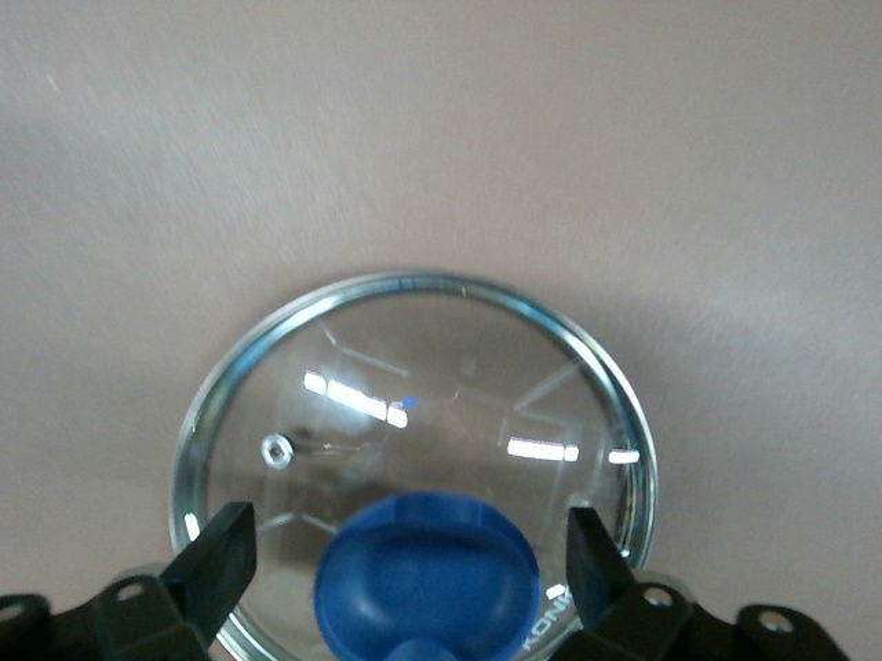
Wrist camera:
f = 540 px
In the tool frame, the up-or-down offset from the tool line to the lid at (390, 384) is 1.7 inches up.
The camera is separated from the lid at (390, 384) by 7.4 inches.
